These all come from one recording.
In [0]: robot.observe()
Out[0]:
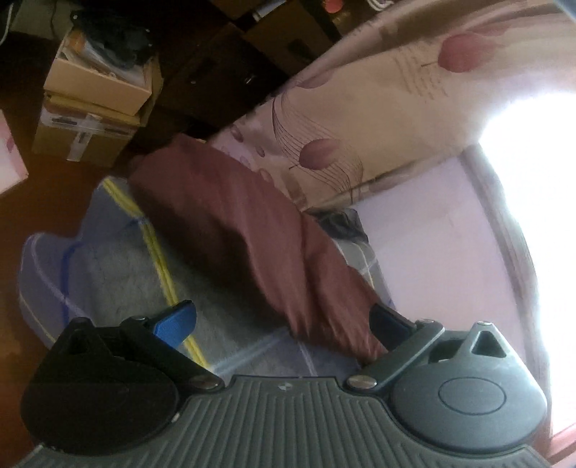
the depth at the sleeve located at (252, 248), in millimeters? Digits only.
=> 149
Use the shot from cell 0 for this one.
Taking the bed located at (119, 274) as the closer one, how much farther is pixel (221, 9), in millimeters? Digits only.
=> 298
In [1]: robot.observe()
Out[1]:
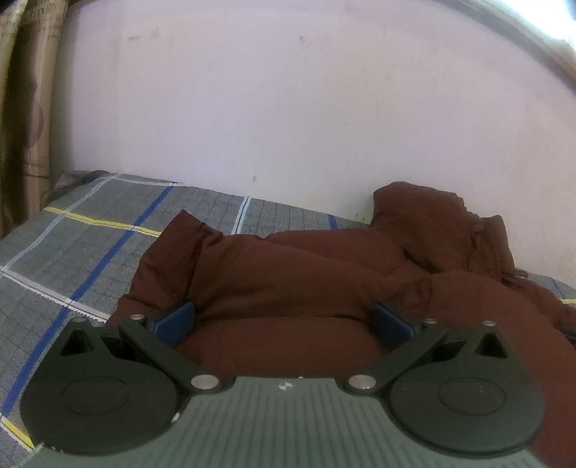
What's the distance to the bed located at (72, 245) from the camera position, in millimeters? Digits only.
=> 194
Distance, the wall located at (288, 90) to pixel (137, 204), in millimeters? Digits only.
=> 222
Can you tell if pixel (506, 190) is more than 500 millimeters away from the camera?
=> No.
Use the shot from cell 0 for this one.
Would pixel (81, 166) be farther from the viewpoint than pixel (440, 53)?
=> Yes.
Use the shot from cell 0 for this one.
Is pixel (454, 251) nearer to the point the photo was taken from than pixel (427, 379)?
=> No.
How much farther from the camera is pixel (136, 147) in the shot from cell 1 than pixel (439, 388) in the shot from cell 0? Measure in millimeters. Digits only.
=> 285
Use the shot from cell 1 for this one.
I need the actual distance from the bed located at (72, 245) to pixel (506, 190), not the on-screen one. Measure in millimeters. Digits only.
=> 535
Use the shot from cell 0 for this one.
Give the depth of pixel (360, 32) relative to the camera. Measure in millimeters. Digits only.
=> 485
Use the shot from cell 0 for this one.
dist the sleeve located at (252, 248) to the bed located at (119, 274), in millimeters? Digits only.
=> 77
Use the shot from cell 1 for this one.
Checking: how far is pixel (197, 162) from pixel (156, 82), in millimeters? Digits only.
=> 133
